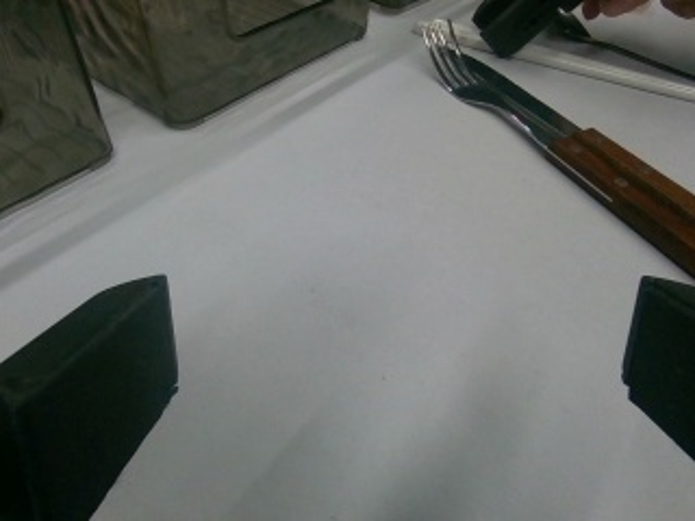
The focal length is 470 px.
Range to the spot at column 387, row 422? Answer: approx. 0.140 m
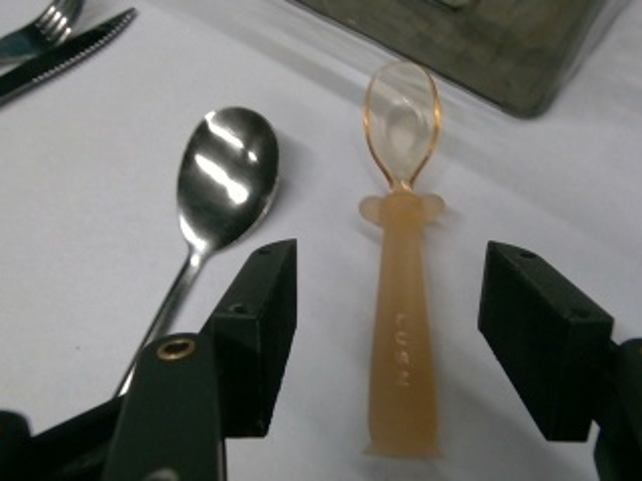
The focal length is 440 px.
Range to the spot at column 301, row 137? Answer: approx. 0.166 m
